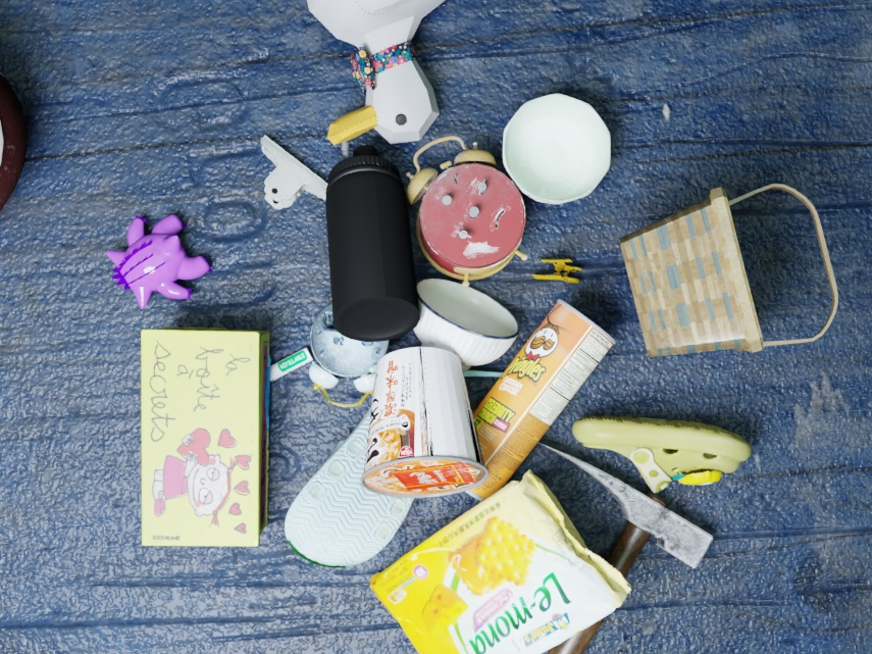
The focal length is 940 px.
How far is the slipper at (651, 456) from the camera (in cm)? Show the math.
Edge pixels: (574, 436), (751, 448)
True span across the line of sight: about 18.9 cm
Span in pixels = sqrt((751 - 574)^2 + (448 - 436)^2) = 177 px
Depth = focal length * true span / span in pixels = 940 * 18.9 / 177 = 100.4 cm
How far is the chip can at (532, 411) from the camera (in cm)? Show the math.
Edge pixels: (596, 324), (468, 491)
True span across the line of sight: about 22.1 cm
Span in pixels = sqrt((596 - 468)^2 + (491 - 324)^2) = 210 px
Depth = focal length * true span / span in pixels = 940 * 22.1 / 210 = 98.9 cm
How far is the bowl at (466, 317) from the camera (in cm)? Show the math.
Edge pixels: (416, 287), (515, 339)
True span across the line of sight: about 11.8 cm
Span in pixels = sqrt((515 - 416)^2 + (339 - 287)^2) = 112 px
Depth = focal length * true span / span in pixels = 940 * 11.8 / 112 = 99.0 cm
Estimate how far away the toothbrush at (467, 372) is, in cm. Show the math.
Edge pixels: (368, 372), (501, 373)
True span across the line of sight: about 14.2 cm
Span in pixels = sqrt((501 - 368)^2 + (373 - 372)^2) = 133 px
Depth = focal length * true span / span in pixels = 940 * 14.2 / 133 = 100.4 cm
